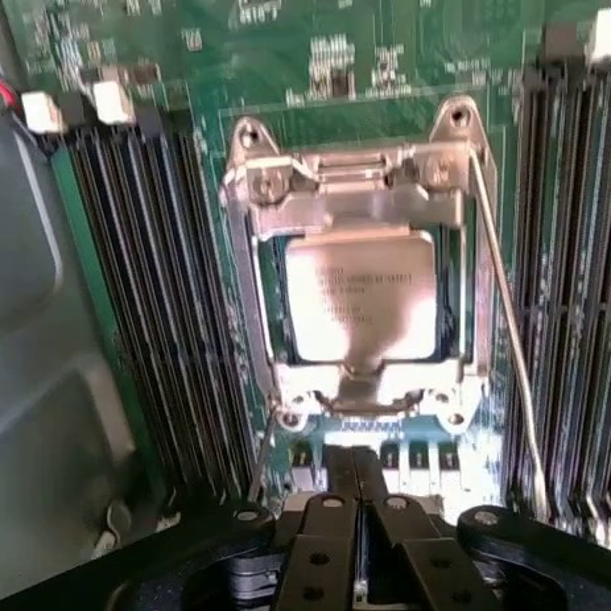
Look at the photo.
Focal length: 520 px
farthest of the chip and the green circuit board	The chip
true width of the chip	0.044 m
